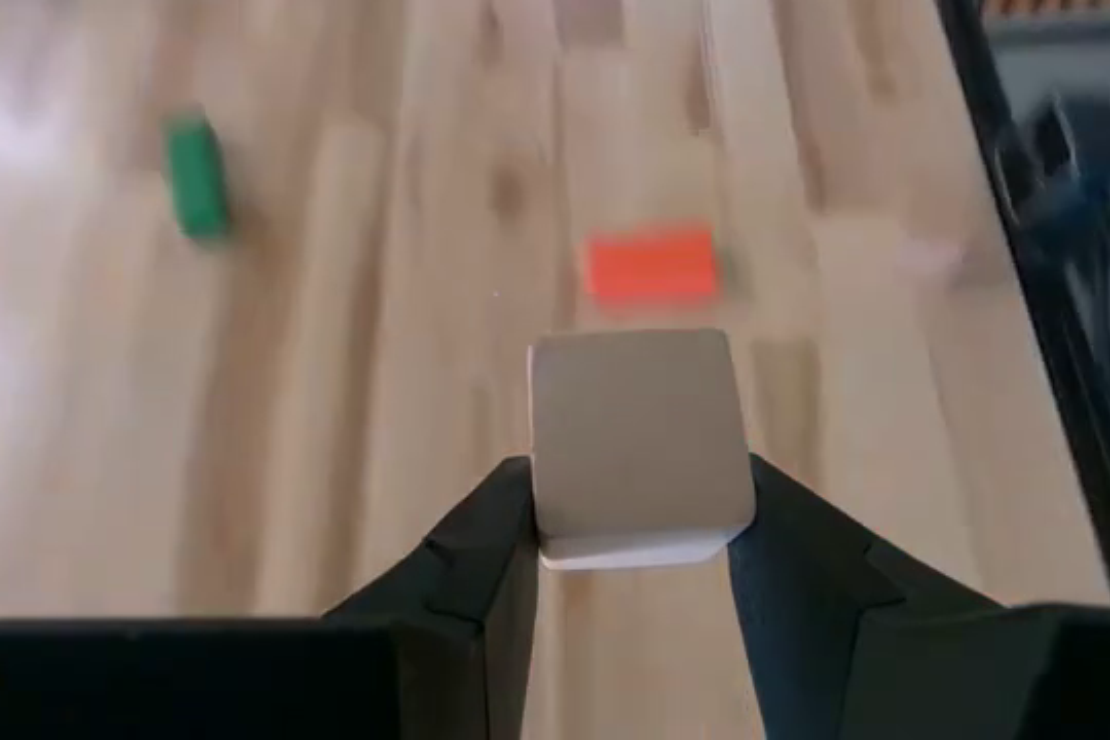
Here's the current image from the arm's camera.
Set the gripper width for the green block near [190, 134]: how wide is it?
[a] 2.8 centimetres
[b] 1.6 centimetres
a
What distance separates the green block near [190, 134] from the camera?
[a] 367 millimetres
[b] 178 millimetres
a
